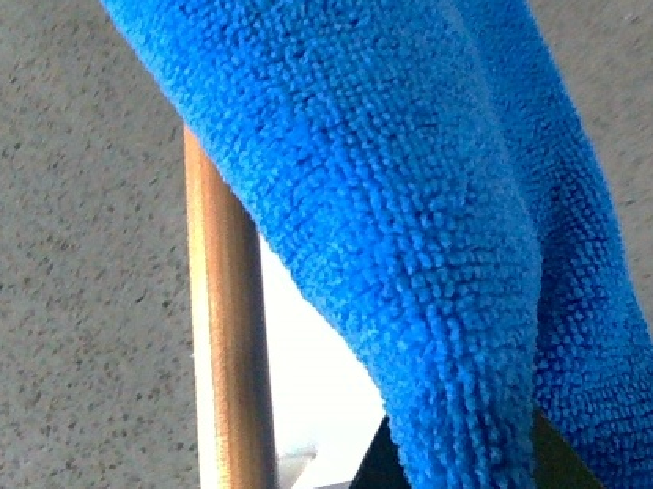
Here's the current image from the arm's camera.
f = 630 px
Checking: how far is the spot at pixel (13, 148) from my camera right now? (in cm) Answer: 29.1
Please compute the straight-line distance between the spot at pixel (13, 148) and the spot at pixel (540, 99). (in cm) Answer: 24.4
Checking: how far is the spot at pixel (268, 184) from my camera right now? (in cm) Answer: 8.5
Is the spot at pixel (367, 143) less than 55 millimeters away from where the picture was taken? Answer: no
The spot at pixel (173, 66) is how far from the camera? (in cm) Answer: 9.6
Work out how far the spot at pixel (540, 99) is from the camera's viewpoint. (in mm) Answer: 129
